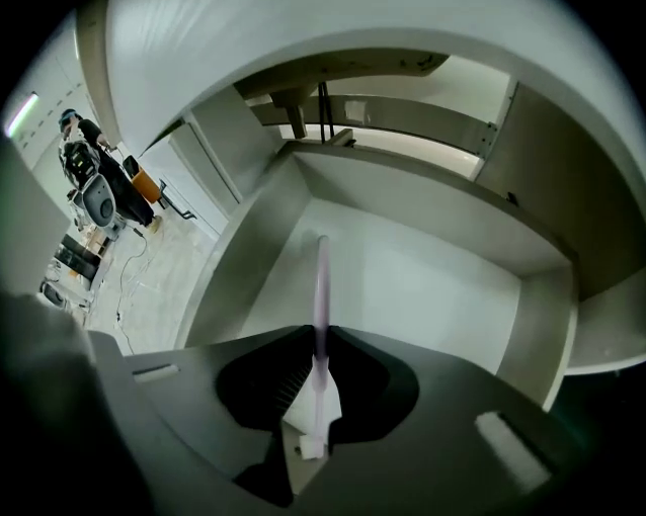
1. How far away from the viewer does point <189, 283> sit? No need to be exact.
74 centimeters
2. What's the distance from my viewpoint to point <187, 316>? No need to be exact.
8 centimeters
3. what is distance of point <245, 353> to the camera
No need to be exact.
6 centimeters
